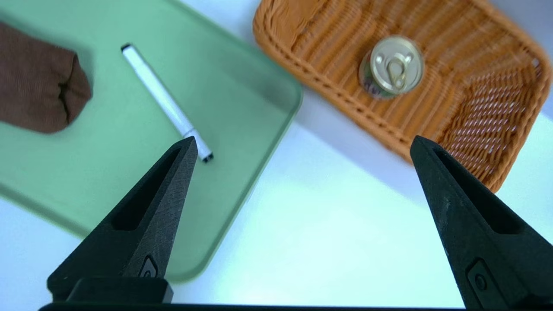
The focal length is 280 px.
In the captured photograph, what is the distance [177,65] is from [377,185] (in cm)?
27.8

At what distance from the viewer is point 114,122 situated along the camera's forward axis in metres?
0.300

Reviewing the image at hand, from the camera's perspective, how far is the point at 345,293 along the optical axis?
0.326 metres

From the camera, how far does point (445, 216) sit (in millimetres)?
92

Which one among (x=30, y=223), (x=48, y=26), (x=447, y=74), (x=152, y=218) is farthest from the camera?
(x=447, y=74)

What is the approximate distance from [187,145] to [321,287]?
0.276 metres

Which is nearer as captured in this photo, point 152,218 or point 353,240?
point 152,218

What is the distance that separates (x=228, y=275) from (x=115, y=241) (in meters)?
0.260

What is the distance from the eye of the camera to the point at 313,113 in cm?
34.4

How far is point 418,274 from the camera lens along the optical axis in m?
0.345

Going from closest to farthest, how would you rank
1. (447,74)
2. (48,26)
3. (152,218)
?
(152,218) < (48,26) < (447,74)

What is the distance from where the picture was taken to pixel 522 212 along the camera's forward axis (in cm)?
38.3

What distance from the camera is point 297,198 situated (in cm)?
32.9

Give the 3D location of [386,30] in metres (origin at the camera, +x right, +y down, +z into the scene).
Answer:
(0.140, -0.165, 0.362)

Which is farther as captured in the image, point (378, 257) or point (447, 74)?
point (447, 74)

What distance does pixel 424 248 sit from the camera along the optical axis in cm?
35.0

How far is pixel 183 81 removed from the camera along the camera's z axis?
31.8cm

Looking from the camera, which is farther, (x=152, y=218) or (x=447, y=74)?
(x=447, y=74)

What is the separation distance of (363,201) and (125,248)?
31.2 cm

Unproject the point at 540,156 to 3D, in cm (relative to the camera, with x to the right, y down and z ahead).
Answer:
(37.7, -0.1, 40.0)

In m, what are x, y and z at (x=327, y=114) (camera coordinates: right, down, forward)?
(0.061, -0.053, 0.347)

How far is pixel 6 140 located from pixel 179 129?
6.65 inches

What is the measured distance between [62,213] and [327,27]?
0.361 m
